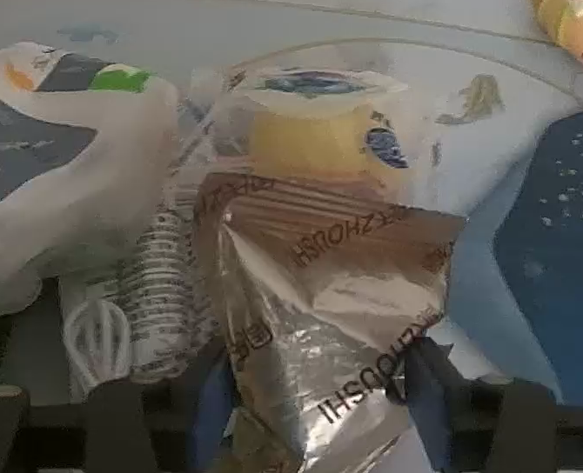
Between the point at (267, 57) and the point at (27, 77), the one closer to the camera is the point at (27, 77).
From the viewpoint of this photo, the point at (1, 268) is 15.7 centimetres away.
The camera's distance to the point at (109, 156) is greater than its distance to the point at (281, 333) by 3.9 centimetres.
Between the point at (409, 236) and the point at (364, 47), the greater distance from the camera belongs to the point at (364, 47).
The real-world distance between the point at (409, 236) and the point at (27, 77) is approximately 16.8 centimetres.
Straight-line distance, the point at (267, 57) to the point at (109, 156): 14.4 centimetres.
